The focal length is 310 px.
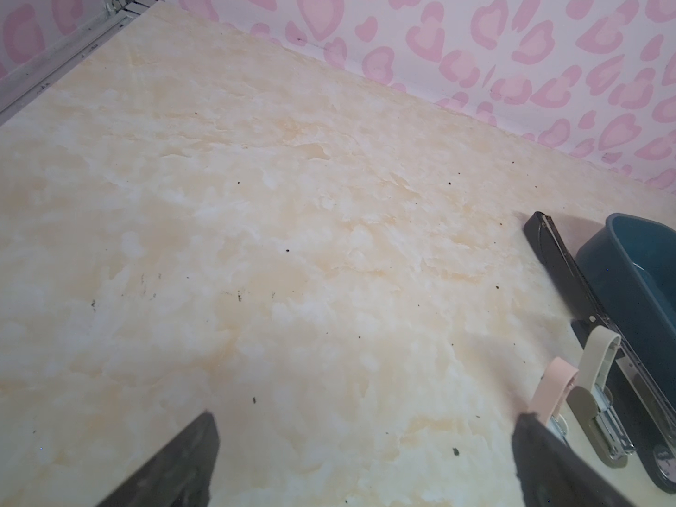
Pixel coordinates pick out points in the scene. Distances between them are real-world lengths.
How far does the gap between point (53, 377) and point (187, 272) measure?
0.096m

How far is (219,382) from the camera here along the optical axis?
8.79 inches

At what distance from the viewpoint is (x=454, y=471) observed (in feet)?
0.741

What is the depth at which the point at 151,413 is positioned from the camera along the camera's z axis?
0.671 ft

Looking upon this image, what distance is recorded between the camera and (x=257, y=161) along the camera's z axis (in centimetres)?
35.1

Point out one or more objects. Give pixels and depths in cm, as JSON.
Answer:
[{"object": "small grey stapler", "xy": [595, 365], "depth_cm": 25.7}, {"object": "long black stapler", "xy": [555, 260], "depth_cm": 36.2}, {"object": "small pink stapler", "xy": [555, 385], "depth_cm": 22.0}]

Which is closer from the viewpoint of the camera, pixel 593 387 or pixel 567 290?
pixel 593 387

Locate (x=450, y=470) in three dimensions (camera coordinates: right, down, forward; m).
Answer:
(0.084, 0.150, 0.225)

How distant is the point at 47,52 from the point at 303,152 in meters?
0.353

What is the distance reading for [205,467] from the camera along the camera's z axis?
0.299 ft

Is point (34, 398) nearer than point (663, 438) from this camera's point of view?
Yes

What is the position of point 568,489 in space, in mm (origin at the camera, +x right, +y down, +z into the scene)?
(51, 49, 65)

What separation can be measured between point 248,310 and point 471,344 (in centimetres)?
20.6

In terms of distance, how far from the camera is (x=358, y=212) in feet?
1.139

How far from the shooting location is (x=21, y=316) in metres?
0.218

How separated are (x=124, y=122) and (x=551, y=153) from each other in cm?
67.0

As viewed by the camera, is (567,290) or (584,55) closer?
(567,290)

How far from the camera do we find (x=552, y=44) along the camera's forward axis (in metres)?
0.488
